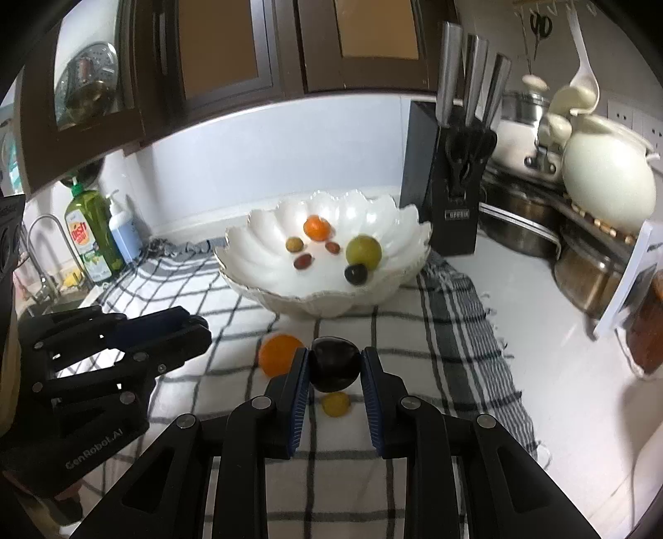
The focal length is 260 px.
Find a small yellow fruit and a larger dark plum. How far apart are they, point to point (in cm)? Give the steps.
Small yellow fruit: pixel (335, 404), depth ≈ 19.2 cm
Larger dark plum: pixel (333, 364), depth ≈ 11.6 cm
Difference across the image ≈ 5.9 cm
Depth difference = 19.2 - 11.6 = 7.6 cm
Distance = sqrt(difference across the image^2 + depth difference^2) = sqrt(5.9^2 + 7.6^2) = 9.6 cm
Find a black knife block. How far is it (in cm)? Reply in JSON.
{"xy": [439, 182], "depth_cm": 31.3}
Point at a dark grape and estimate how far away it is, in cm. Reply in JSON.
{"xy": [356, 273], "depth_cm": 31.3}
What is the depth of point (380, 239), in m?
0.391
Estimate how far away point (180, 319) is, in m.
0.140
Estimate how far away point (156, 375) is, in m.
0.098
